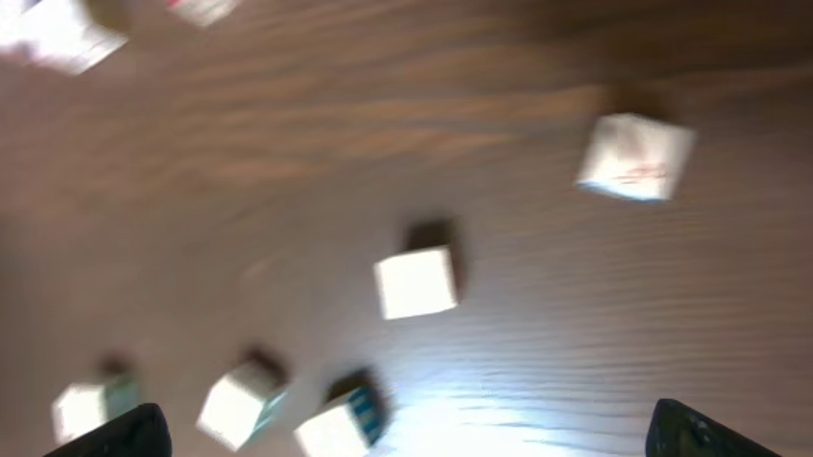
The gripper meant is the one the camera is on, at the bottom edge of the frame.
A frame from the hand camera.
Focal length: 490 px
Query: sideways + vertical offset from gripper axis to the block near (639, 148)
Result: 10 centimetres right, 3 centimetres up
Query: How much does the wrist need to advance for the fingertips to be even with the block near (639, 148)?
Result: around 14 centimetres
